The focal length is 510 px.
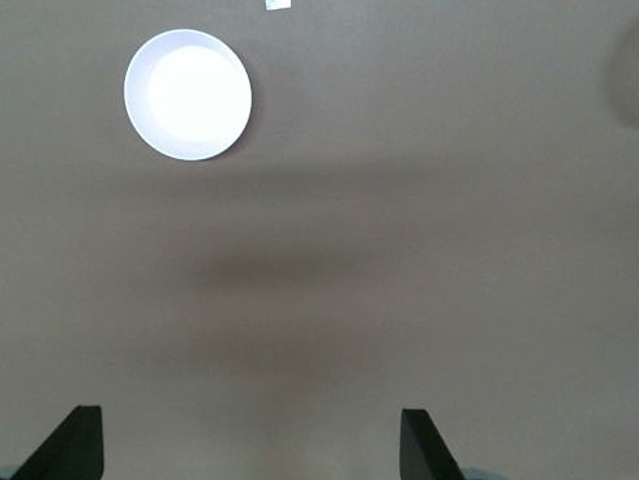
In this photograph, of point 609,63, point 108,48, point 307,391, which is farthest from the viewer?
point 307,391

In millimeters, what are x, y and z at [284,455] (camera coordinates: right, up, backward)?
(-45, -275, -647)

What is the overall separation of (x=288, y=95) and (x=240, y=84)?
5.0cm

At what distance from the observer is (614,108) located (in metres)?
0.530

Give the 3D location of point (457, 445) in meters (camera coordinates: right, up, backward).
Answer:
(0.172, -0.258, -0.651)

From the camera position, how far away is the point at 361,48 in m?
0.494

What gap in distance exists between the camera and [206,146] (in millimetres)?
509

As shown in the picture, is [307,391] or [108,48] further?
[307,391]

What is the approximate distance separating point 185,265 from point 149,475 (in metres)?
0.302

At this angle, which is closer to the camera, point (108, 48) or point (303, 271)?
point (108, 48)

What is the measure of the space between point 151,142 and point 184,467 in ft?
1.377

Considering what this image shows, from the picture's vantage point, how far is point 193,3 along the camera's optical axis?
0.472m

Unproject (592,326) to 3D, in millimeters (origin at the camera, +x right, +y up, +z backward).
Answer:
(316, -100, -607)

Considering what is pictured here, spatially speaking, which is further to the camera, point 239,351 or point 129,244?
point 239,351

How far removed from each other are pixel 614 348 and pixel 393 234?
305mm

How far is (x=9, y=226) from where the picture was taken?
53.3 cm

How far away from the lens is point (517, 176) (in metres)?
0.546

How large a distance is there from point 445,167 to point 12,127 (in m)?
0.454

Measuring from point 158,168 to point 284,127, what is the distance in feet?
0.462

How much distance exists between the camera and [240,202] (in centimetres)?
53.9

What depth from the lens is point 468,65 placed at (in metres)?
0.505

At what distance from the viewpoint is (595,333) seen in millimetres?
609

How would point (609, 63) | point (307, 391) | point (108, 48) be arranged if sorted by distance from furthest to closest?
point (307, 391) > point (609, 63) > point (108, 48)
